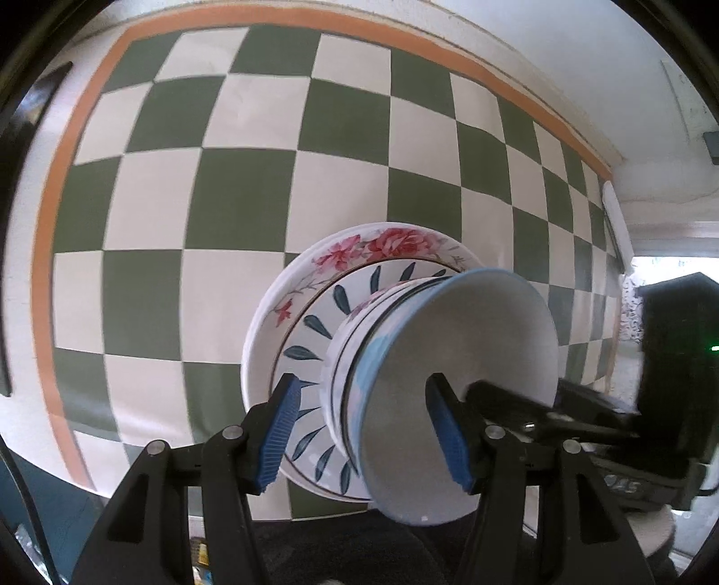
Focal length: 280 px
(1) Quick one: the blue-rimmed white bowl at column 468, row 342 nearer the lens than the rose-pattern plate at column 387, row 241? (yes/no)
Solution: Yes.
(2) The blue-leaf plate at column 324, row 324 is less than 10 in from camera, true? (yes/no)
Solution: Yes.
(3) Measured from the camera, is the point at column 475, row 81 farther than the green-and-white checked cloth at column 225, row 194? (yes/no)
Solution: Yes.
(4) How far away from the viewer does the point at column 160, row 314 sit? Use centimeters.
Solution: 15.9 cm, roughly.
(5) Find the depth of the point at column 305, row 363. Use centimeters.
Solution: The depth is 15.8 cm.
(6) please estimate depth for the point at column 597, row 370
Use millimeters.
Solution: Roughly 351 mm.
